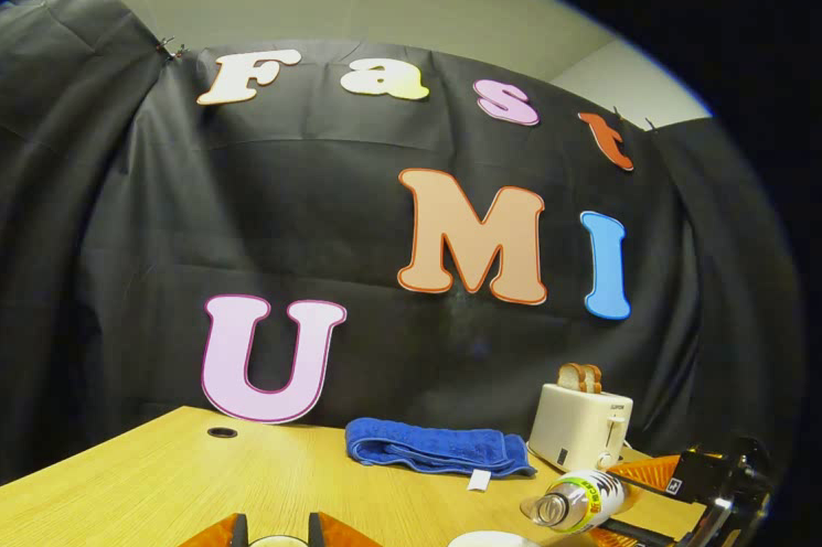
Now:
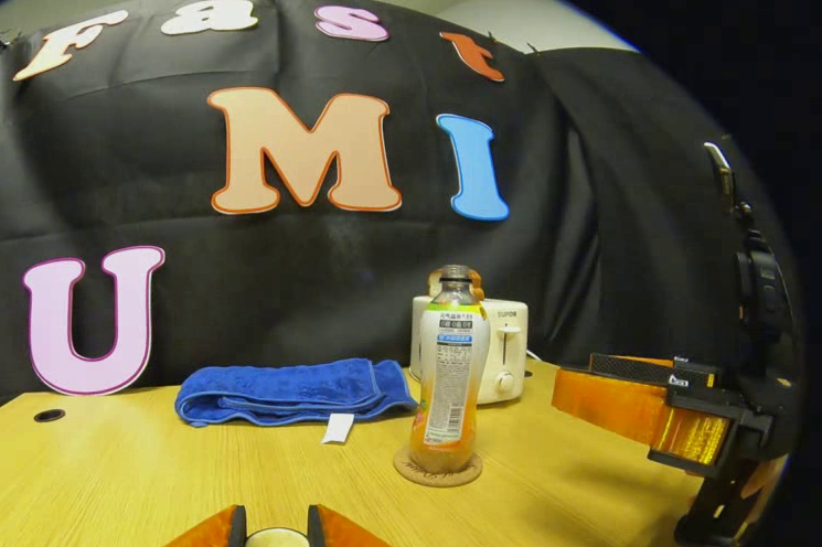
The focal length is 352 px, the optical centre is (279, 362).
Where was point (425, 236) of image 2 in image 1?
[560, 330]
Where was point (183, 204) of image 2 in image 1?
[368, 272]
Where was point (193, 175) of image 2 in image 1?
[380, 247]
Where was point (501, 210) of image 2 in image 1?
[624, 310]
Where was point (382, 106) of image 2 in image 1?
[539, 202]
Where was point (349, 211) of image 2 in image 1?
[505, 301]
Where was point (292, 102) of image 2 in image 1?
[467, 190]
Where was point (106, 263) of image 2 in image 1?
[292, 309]
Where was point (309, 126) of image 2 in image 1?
[481, 217]
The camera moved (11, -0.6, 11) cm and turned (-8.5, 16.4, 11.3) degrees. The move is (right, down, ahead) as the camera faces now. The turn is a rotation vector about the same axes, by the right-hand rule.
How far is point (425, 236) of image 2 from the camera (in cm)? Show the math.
Match in image 1: (560, 330)
Lens distortion: too large to triangulate
Estimated depth: about 59.9 cm
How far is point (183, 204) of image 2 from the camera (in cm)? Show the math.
Match in image 1: (368, 272)
Lens distortion: too large to triangulate
Estimated depth: about 56.0 cm
